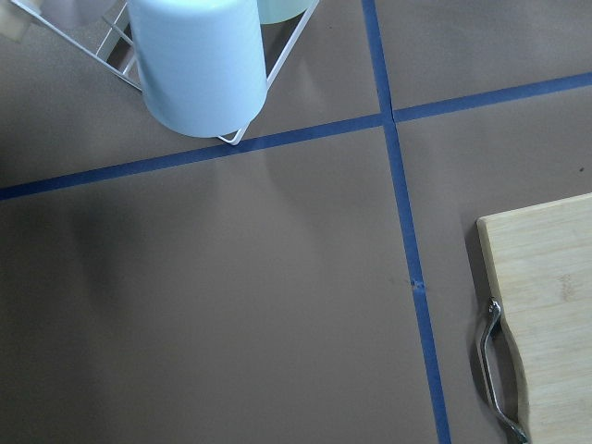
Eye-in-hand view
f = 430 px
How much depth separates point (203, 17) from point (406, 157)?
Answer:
Roughly 15 centimeters.
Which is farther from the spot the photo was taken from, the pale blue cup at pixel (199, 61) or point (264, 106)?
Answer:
Point (264, 106).
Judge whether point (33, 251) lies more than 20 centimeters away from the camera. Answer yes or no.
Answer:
Yes.
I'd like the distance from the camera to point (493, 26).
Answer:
Roughly 33 centimeters.
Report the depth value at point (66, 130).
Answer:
Roughly 36 centimeters.
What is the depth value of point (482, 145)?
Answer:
Roughly 33 centimeters.
